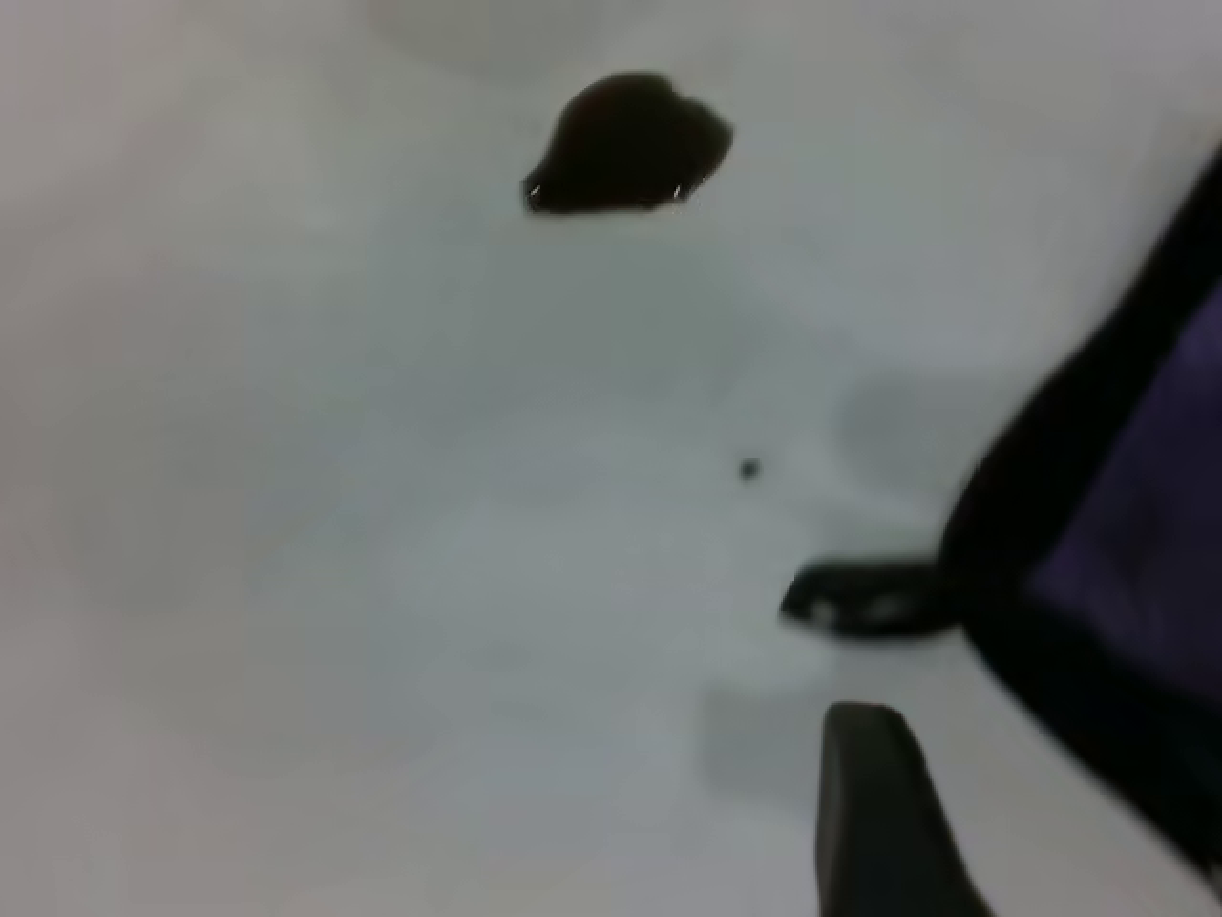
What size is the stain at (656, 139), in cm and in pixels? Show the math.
Physical size ~ 4.4 cm
Edges: (550, 145), (731, 136)
Size in the image = sqrt((731 - 550)**2 + (145 - 136)**2) = 181 px
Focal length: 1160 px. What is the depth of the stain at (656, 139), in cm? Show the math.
Distance from the camera = focal length * physical size / size in the image = 1160 * 4.4 / 181 = 28.2 cm
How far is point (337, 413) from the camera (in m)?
0.29
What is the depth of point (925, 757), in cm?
25.8
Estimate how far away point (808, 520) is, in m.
0.27
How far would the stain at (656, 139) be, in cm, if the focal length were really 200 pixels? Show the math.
Distance from the camera = focal length * physical size / size in the image = 200 * 4.4 / 181 = 4.9 cm
